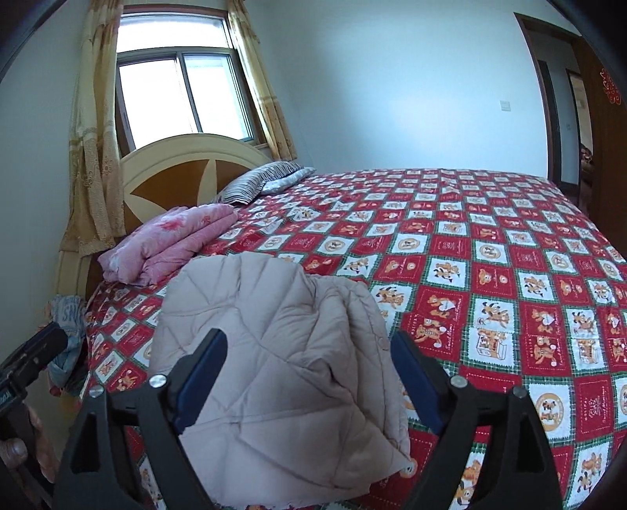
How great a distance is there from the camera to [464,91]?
128.9 cm

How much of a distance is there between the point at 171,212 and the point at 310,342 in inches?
44.89

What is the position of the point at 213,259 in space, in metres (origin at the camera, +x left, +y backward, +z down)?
(0.131, -0.322, -0.011)

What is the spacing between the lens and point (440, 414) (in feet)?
0.203

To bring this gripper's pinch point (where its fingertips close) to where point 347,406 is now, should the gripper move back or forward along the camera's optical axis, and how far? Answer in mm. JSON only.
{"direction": "forward", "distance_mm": 32}

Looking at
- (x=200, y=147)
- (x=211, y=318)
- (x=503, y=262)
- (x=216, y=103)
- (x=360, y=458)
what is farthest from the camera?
(x=216, y=103)

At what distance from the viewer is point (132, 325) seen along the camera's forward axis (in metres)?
0.487

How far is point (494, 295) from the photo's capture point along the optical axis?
320mm

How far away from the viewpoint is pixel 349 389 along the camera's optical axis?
0.173m

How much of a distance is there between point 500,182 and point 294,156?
5.353ft

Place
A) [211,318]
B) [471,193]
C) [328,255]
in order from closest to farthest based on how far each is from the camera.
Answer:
1. [211,318]
2. [328,255]
3. [471,193]

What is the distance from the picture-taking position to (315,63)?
174.6 cm

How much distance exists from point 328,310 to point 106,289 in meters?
1.052

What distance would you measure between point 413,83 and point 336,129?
92.0cm

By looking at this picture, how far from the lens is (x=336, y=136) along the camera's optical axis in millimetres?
2141

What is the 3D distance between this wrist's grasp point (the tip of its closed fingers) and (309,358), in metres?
0.062

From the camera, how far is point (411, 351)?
0.307ft

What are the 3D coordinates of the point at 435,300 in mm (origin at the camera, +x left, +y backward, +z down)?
(-216, -360, 54)

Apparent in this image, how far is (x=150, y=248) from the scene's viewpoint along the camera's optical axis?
2.242ft

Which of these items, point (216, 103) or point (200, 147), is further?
point (216, 103)

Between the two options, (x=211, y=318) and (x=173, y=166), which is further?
(x=173, y=166)

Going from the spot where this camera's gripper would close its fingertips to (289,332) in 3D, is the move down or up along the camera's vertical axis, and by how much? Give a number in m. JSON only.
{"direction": "down", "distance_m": 0.024}

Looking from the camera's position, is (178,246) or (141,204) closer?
(178,246)

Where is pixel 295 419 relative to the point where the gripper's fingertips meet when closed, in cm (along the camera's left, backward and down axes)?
(0.9, -2.3, 7.6)

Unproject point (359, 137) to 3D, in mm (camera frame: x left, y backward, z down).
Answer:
(-506, -2032, -1257)

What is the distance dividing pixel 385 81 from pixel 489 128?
1.021 meters

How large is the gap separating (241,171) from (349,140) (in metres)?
1.155
